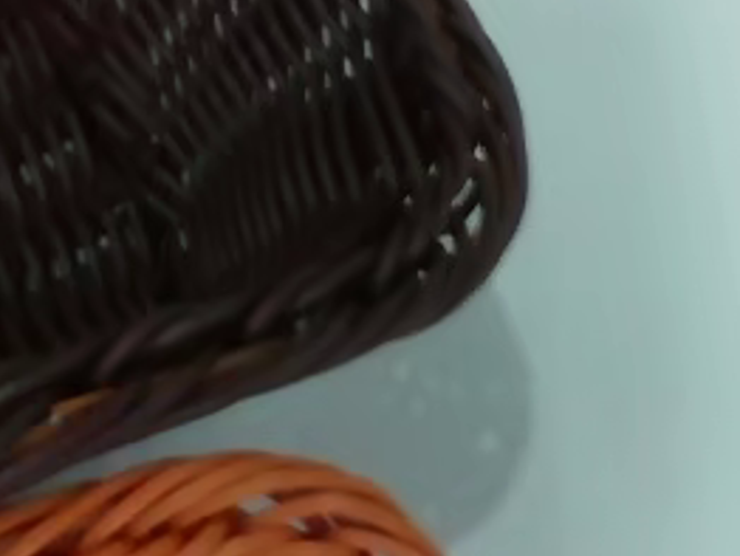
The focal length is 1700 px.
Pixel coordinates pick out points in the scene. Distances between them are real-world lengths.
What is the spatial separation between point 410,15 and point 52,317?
10.4 cm

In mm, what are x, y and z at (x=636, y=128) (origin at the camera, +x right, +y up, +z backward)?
(61, 35, -392)

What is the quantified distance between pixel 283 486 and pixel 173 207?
0.10m

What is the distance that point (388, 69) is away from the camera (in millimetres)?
296

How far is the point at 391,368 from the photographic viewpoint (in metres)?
0.35

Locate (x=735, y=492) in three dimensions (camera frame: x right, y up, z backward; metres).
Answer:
(0.079, -0.047, -0.364)

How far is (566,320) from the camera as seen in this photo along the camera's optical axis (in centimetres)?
36.8

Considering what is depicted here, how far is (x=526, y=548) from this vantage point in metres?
0.34

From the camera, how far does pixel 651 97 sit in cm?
39.6

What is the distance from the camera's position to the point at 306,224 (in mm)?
307

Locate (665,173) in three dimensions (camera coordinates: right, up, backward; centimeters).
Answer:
(6.8, 2.4, -39.0)

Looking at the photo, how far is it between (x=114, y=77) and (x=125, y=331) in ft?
0.41

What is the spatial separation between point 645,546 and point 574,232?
0.235ft

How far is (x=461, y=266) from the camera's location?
0.873 feet

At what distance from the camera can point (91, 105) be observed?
14.30 inches

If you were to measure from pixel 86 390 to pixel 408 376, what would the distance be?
0.389ft

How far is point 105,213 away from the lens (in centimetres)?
35.7
